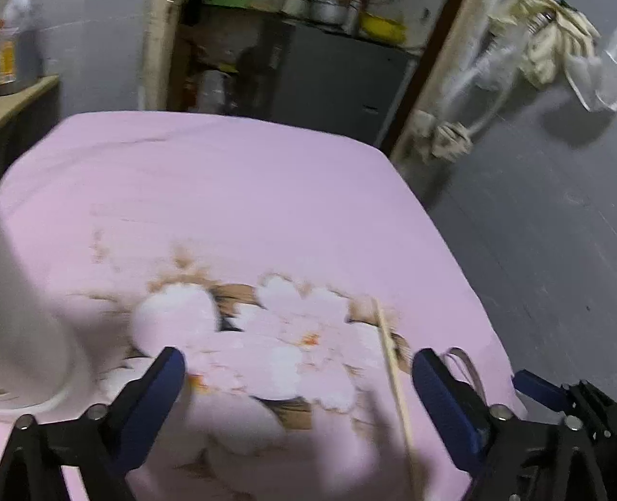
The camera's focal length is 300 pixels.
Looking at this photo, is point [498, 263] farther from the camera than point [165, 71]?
yes

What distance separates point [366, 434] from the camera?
137 millimetres

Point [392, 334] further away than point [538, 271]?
no

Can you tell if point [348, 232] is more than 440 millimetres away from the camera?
no

